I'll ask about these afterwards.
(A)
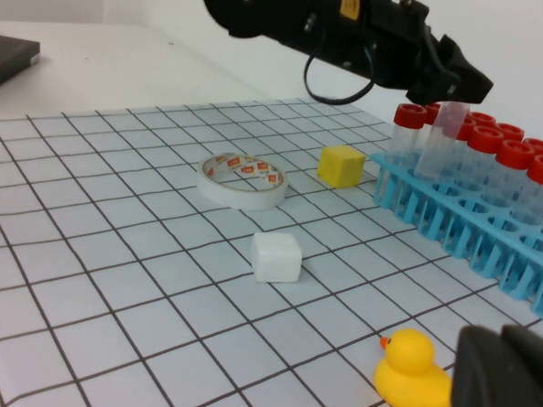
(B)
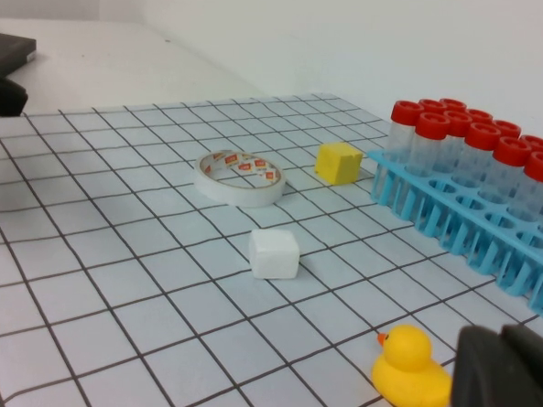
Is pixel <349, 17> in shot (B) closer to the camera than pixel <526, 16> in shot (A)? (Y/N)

N

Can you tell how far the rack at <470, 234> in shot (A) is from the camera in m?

0.487 m

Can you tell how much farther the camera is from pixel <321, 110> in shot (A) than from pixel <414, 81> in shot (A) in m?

0.371 m

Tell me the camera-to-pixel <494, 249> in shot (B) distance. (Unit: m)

0.460 m

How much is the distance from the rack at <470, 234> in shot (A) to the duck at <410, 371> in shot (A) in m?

0.202 m

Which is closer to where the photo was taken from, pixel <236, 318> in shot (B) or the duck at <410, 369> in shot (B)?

the duck at <410, 369> in shot (B)

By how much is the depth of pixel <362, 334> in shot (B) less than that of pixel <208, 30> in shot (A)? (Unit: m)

0.744 m

